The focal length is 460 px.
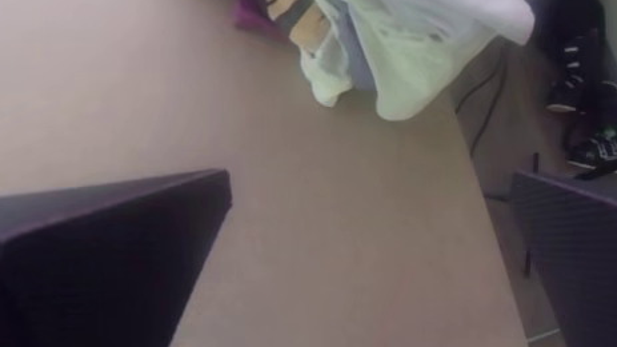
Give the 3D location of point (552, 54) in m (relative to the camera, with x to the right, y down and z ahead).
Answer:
(0.914, -0.420, 1.502)

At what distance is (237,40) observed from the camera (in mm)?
382

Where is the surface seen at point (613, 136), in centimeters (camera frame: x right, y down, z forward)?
(106.0, -7.9, 135.1)

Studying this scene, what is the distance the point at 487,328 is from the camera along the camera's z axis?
14.29 inches

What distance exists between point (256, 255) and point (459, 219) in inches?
6.79

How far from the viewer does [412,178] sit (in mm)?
383

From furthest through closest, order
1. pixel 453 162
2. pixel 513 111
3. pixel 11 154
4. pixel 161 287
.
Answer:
pixel 513 111 > pixel 453 162 > pixel 11 154 > pixel 161 287

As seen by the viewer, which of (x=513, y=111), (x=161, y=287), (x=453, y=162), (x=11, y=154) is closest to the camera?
(x=161, y=287)

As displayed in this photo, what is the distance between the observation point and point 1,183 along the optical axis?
31.8 centimetres

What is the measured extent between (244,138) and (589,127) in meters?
1.518

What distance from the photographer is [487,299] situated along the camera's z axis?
0.369m

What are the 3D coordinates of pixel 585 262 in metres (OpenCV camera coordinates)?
(0.050, 0.019, 0.074)

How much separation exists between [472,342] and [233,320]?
0.641 ft

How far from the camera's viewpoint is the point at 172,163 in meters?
0.350

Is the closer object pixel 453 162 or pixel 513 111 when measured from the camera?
pixel 453 162

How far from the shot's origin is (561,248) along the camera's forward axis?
8.3 cm

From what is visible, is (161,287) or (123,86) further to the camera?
(123,86)

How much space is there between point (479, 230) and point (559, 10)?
143.3 centimetres

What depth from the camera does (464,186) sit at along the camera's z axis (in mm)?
389

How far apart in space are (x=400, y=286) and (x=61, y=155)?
11.37 inches

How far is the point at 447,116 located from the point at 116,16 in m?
0.312

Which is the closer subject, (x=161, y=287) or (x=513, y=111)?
(x=161, y=287)

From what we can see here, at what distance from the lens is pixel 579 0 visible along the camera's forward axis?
136.9 cm
